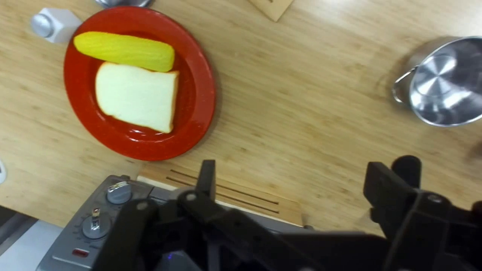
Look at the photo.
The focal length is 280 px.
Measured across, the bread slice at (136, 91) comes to 13.6 cm.
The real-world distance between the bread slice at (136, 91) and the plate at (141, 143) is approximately 10.1 cm.
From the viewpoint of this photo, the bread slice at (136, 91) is 45.6 cm away.
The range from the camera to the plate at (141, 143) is 50.5 cm.
